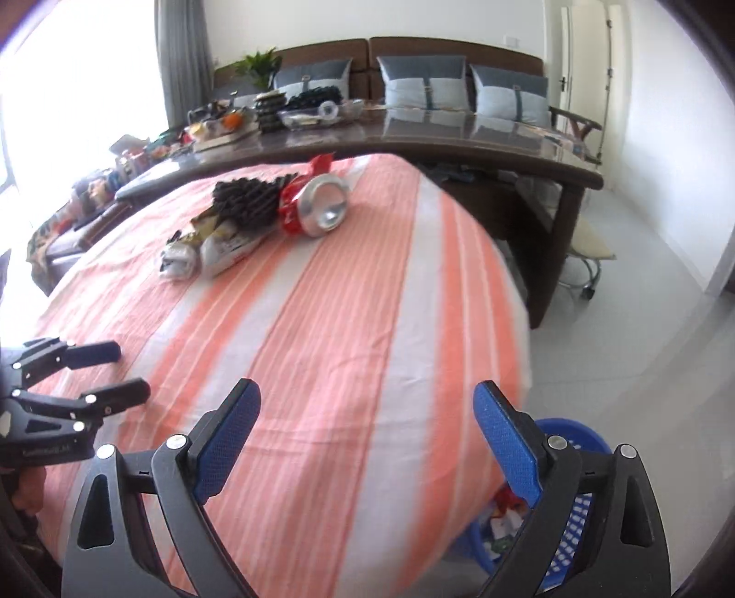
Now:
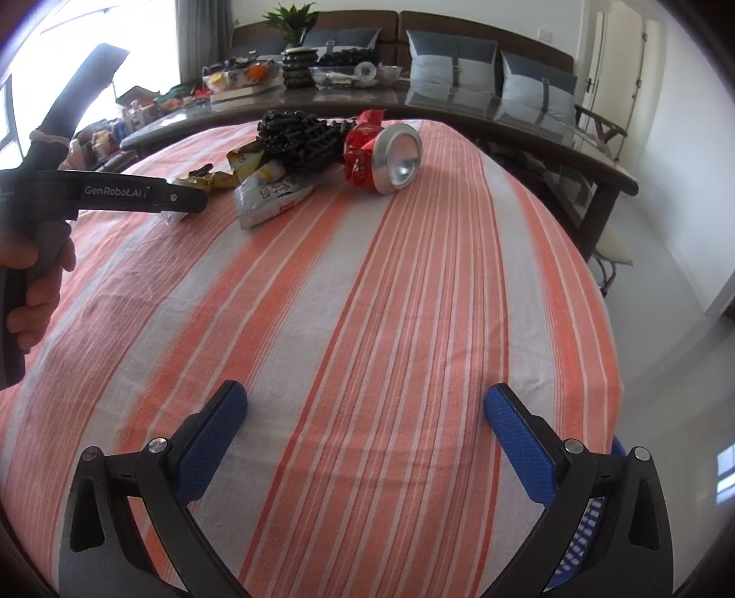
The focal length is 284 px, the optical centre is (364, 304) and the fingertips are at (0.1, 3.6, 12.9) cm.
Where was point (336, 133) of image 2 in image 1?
[275, 190]
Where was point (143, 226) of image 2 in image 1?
[137, 277]
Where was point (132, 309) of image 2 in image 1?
[130, 343]
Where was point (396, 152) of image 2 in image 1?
[322, 200]
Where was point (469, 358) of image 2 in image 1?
[352, 363]
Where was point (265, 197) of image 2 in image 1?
[221, 252]
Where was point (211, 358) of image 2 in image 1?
[181, 373]
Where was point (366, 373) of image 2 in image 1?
[276, 379]
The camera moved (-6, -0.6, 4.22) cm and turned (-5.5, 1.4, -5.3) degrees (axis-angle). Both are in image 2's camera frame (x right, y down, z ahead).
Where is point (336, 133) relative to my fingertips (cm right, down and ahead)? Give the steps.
Same point in image 1: (275, 190)
Lens distortion: too large to triangulate
Depth ≈ 19.8 cm
Right of the camera ≈ -2.3 cm
Down from the camera ≈ -13.7 cm
Offset = (right, down, depth) − fingertips = (-2.3, -13.7, 19.8) − (0.1, 3.6, 12.9) = (-2.4, -17.3, 6.9) cm
Between the fingers? no
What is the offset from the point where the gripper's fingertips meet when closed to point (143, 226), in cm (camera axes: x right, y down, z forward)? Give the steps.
Same point in image 1: (137, 277)
Lens distortion: too large to triangulate
Depth ≈ 19.5 cm
Right of the camera ≈ -20.4 cm
Down from the camera ≈ -7.2 cm
Offset = (right, down, depth) − fingertips = (-20.4, -7.2, 19.5) − (0.1, 3.6, 12.9) = (-20.5, -10.8, 6.6) cm
Between the fingers? no
